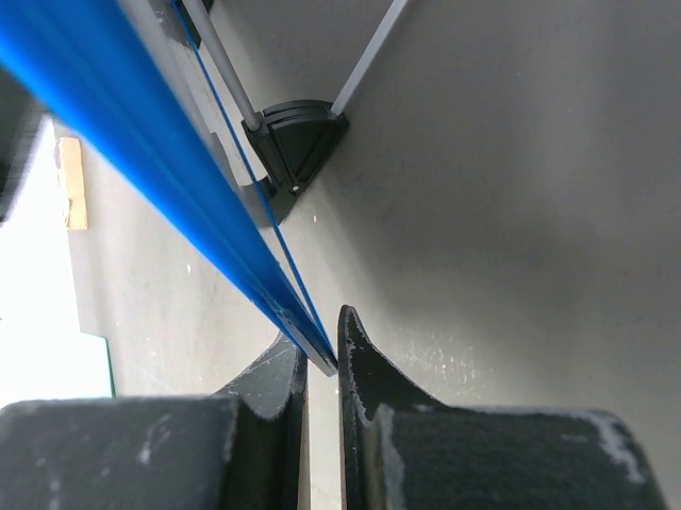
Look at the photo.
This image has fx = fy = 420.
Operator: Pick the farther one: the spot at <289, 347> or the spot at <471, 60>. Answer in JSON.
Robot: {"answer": "spot at <471, 60>"}
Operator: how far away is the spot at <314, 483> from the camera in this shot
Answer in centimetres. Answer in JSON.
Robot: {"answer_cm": 22.5}
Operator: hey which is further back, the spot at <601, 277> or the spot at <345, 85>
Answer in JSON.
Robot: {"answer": "spot at <345, 85>"}
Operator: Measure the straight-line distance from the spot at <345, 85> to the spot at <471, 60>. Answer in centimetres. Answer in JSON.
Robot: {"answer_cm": 5.9}
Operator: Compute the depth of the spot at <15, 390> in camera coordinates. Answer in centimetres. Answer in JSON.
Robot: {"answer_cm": 79.0}
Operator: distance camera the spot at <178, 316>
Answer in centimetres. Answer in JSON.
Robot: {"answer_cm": 35.4}
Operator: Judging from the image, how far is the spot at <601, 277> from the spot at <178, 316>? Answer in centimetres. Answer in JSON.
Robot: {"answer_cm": 32.4}
